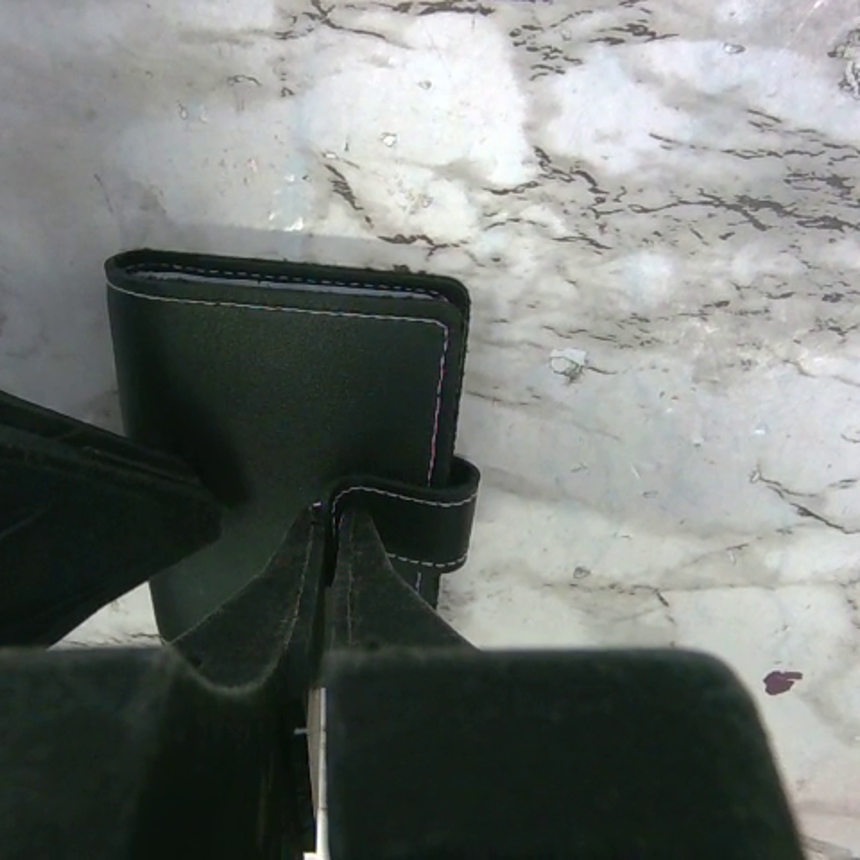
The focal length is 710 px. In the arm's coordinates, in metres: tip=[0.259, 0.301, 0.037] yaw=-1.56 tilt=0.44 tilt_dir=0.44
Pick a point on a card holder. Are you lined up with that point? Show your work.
Card holder: at (301, 380)
Spot straight below the gripper: (364, 470)
Gap right in the picture ≈ -0.009 m
Gap up in the picture ≈ 0.031 m
Picture right, in the arm's axes = (cos(yaw), sin(yaw)) = (cos(-1.56), sin(-1.56)) = (0.011, -1.000)
Picture up, in the arm's axes = (-sin(yaw), cos(yaw)) = (1.000, 0.011)
Move = gap right × picture right + gap up × picture up = -0.009 × (0.011, -1.000) + 0.031 × (1.000, 0.011) = (0.031, 0.009) m
New position = tip + move = (0.259, 0.301) + (0.031, 0.009) = (0.290, 0.310) m
Distance to move = √(0.031² + 0.009²) = 0.032 m
Lined up (within 0.02 m)? 0.032 ≥ 0.02, so no
